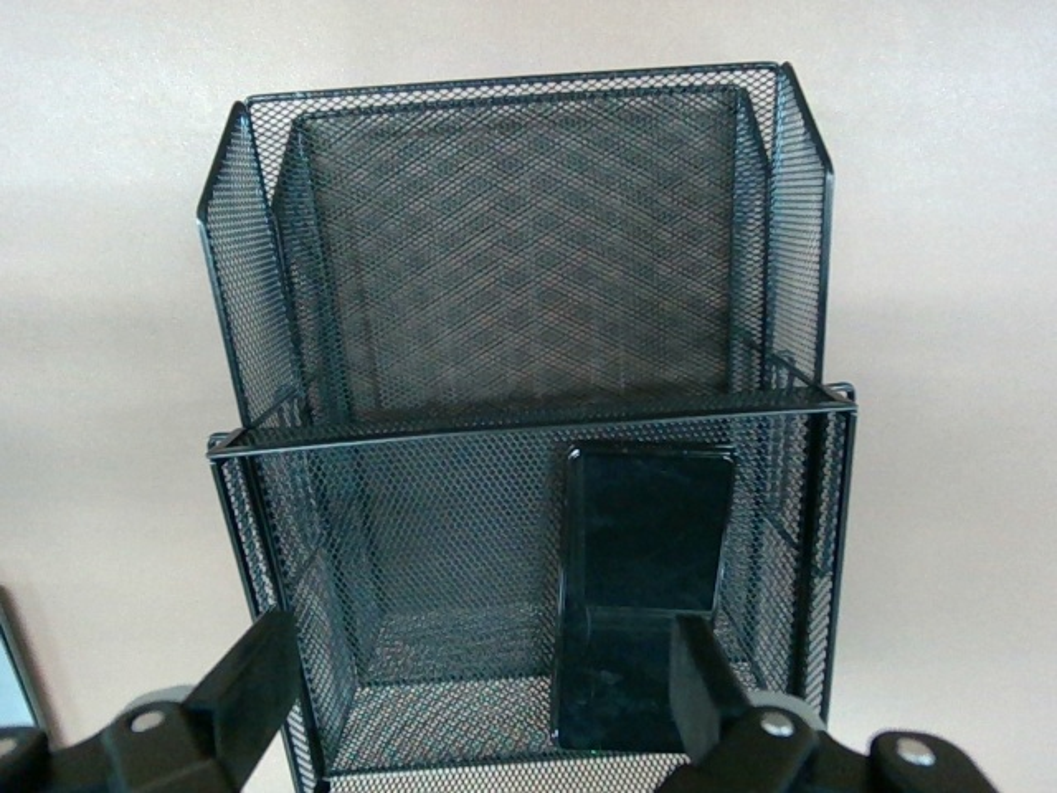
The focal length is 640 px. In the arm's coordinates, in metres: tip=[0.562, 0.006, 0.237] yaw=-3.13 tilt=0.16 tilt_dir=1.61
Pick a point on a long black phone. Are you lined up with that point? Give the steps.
Long black phone: at (641, 570)
Where the gripper would land: (508, 392)
Offset right in the image ≈ 0.059 m
Offset up in the image ≈ -0.045 m
Image right, in the arm's axes = (cos(yaw), sin(yaw)) = (cos(-3.13), sin(-3.13)) = (-1.000, -0.012)
Image up, in the arm's axes = (-sin(yaw), cos(yaw)) = (0.012, -1.000)
Move = offset right · image right + offset up · image up = 0.059 · (-1.000, -0.012) + (-0.045) · (0.012, -1.000) = (-0.060, 0.044) m
Goal = tip + move = (0.562, 0.006) + (-0.060, 0.044) = (0.502, 0.050) m
Distance to move = √((-0.060)² + 0.044²) = 0.074 m
Lined up (within 0.02 m)? 0.074 ≥ 0.02, so no
